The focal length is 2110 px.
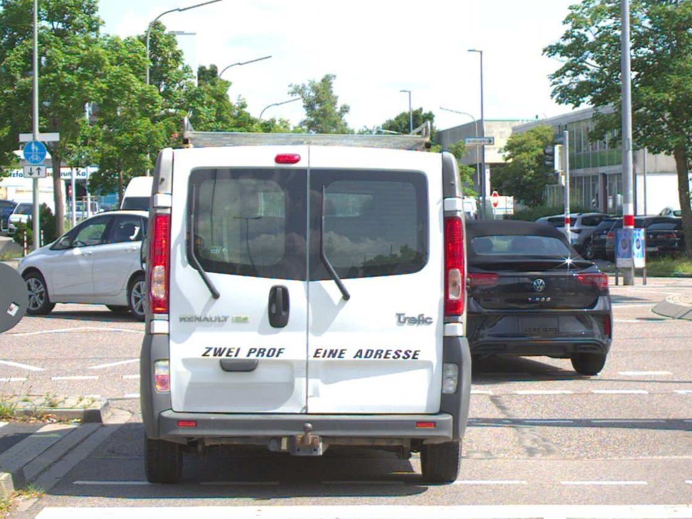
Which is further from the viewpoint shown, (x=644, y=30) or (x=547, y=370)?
(x=644, y=30)

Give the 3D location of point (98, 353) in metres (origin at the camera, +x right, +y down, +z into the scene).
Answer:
(-2.72, 1.03, 23.25)

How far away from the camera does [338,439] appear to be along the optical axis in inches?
441

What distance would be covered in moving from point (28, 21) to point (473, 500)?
45812 millimetres

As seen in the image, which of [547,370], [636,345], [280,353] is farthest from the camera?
[636,345]

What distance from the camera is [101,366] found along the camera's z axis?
21613 mm

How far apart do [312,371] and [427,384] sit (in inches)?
24.8

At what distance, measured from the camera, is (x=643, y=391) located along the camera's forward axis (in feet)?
62.4

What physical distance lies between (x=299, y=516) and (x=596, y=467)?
9.86 ft

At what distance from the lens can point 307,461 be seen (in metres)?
11.2

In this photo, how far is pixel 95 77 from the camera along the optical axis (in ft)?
180

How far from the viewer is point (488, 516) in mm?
10972

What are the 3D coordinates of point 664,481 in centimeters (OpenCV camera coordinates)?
(190, 132, 1253)

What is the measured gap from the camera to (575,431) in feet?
50.7

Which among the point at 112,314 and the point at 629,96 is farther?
the point at 629,96

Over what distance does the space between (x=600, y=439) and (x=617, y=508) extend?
3896 mm

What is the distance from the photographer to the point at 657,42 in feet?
189

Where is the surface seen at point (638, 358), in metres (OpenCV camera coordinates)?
(3.12, 1.05, 22.44)

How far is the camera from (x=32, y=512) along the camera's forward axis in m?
11.1

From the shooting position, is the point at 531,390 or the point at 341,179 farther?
the point at 531,390

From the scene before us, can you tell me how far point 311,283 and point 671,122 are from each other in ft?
156

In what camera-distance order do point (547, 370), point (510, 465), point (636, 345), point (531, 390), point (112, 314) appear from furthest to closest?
point (112, 314)
point (636, 345)
point (547, 370)
point (531, 390)
point (510, 465)

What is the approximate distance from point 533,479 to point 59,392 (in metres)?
6.27
